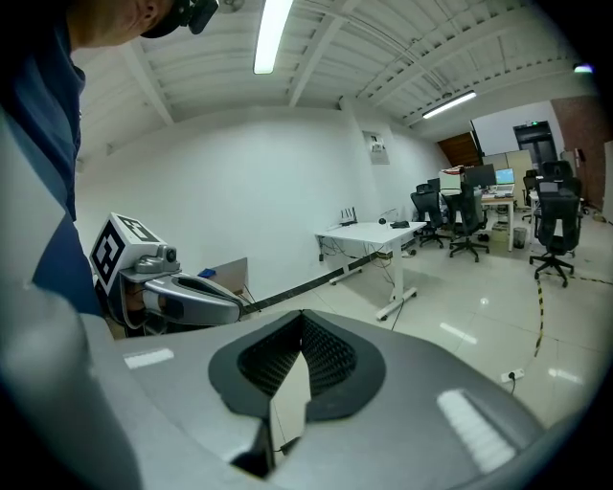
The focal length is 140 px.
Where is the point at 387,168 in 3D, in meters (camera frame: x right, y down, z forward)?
(1.379, -1.182, 2.077)

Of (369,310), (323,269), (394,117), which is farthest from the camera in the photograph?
(394,117)

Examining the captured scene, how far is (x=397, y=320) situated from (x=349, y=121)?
2772 mm

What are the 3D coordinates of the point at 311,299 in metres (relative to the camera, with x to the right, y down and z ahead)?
(0.090, 0.733, 1.713)

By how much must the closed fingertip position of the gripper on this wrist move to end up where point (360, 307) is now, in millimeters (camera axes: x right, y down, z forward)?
(572, 631, 1221)

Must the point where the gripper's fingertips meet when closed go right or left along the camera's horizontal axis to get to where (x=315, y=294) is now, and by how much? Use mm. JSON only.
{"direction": "right", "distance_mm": 150}

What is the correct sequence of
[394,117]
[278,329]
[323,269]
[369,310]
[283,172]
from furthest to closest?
1. [394,117]
2. [323,269]
3. [283,172]
4. [369,310]
5. [278,329]

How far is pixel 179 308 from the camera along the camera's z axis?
9.9cm

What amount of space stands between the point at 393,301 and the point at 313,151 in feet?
6.672

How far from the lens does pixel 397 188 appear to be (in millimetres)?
2187

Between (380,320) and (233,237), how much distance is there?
1.721 metres

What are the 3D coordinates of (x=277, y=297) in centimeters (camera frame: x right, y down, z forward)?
(-35.0, 73.8, 177.5)

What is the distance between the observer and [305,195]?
1.821m

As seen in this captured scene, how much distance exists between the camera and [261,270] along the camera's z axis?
5.589 ft

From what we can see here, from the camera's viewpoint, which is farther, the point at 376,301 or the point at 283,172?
the point at 283,172

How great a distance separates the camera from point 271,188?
1.670m

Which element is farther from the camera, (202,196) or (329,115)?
(329,115)

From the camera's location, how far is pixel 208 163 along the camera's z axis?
138.4 centimetres

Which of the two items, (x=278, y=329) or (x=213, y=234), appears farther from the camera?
(x=213, y=234)

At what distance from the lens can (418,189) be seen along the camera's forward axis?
2.002 metres

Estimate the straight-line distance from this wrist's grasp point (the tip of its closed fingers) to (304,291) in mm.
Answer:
1899

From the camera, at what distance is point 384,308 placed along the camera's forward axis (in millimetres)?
1124

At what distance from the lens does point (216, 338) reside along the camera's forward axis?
0.056m

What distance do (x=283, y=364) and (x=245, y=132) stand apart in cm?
213.2

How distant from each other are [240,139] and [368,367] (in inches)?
82.30

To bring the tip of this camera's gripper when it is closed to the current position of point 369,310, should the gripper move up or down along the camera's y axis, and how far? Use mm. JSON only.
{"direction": "down", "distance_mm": 631}

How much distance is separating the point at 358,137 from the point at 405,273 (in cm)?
210.1
